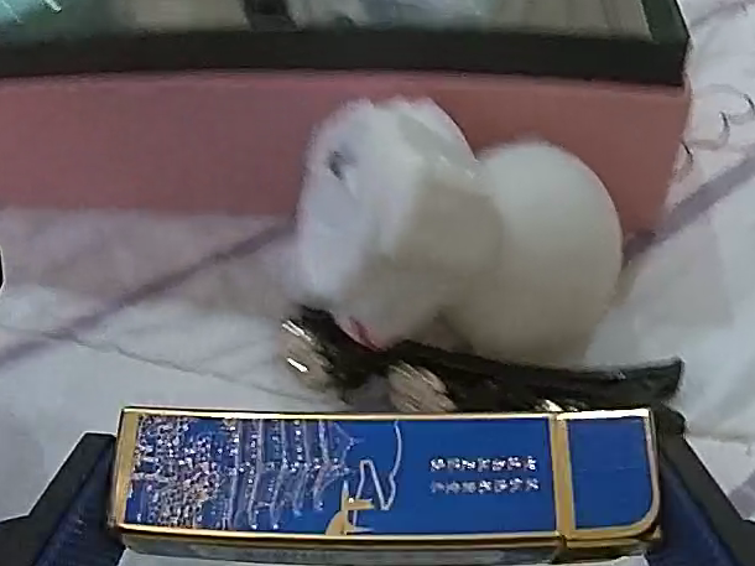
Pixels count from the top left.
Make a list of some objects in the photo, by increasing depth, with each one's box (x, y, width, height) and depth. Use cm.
- white cat figurine: [297, 100, 326, 262]; 13.6 cm
- black hair clip: [282, 307, 402, 107]; 15.8 cm

